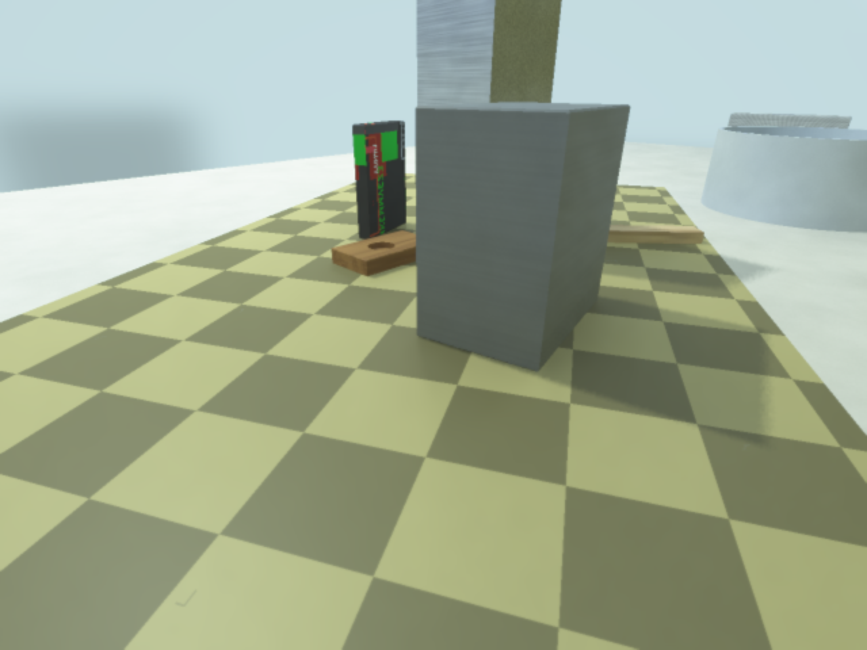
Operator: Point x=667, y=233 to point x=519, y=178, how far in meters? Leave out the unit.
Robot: 0.234
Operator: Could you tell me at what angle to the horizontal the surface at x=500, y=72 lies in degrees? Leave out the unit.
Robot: 90
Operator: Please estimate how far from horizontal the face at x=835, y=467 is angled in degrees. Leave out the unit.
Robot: 0
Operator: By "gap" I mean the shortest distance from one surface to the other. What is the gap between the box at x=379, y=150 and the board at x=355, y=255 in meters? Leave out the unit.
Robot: 0.023
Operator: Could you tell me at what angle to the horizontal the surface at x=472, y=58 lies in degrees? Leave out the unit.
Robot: 90
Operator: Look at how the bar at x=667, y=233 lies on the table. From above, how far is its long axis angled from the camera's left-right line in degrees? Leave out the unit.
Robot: 1
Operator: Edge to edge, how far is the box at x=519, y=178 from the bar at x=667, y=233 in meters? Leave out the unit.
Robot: 0.108
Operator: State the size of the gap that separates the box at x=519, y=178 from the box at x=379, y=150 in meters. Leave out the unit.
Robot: 0.117
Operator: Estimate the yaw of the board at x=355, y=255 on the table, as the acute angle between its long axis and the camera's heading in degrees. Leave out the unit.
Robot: 44
